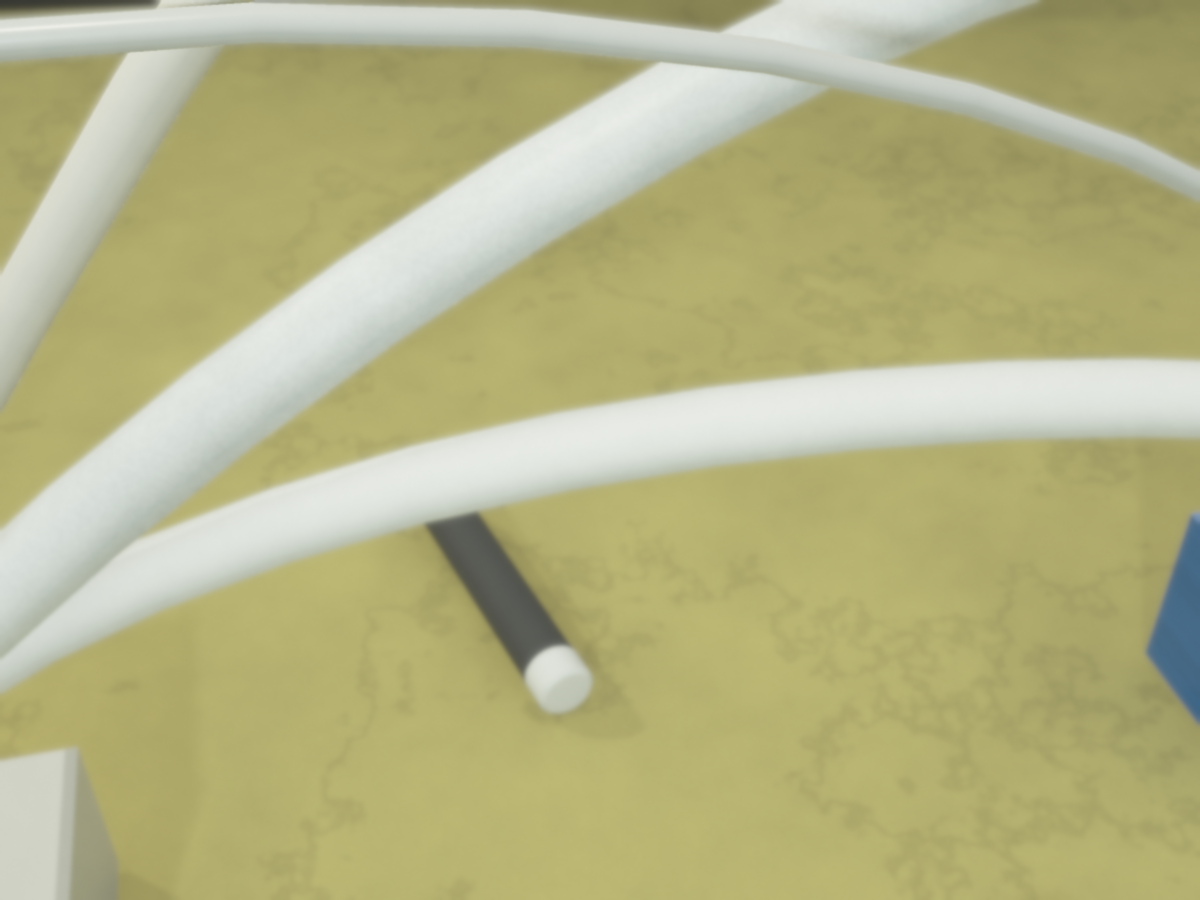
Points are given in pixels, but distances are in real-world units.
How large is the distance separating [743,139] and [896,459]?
0.213m

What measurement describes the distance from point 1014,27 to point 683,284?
285mm

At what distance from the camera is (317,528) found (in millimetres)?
209

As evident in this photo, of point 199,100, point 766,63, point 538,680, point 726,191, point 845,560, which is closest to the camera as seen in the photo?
point 766,63

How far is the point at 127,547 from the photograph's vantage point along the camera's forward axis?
0.210 meters

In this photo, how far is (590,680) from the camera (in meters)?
0.340

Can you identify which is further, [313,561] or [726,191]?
[726,191]

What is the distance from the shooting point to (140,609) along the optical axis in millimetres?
217

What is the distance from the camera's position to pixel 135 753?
333 mm

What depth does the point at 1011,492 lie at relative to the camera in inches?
16.00

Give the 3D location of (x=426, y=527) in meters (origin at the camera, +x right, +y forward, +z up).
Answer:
(-0.047, 0.387, -0.021)

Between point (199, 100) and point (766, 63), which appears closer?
point (766, 63)

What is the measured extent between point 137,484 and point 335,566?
0.186m

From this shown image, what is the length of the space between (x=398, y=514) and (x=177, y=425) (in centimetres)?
3.4

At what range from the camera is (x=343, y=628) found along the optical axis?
36.5cm

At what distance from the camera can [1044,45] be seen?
0.659m

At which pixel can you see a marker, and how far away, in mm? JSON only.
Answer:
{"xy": [513, 612], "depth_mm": 350}

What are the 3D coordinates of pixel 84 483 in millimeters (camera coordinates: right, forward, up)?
(-73, 201, -5)
